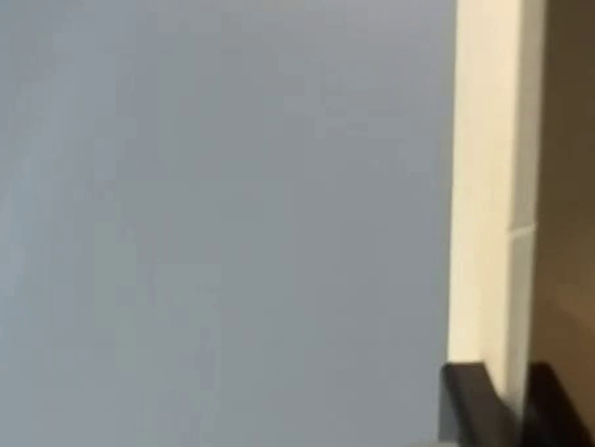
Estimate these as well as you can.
Looking at the spot at pixel (372, 13) and the spot at pixel (32, 87), the camera sits closer to the spot at pixel (372, 13).
For the spot at pixel (522, 180) versus the spot at pixel (25, 153), closer to the camera is the spot at pixel (522, 180).
The distance separating the spot at pixel (117, 222) and the spot at pixel (25, 153) is roughly 0.445 m.
The spot at pixel (50, 356) is at a depth of 1.255 m.
The range from the camera to the spot at pixel (223, 40) is 1.073 m.
The spot at pixel (117, 222) sits 1.188 m from the camera.
Going straight from the spot at pixel (522, 180) to the spot at pixel (223, 40) covers 0.951 m.
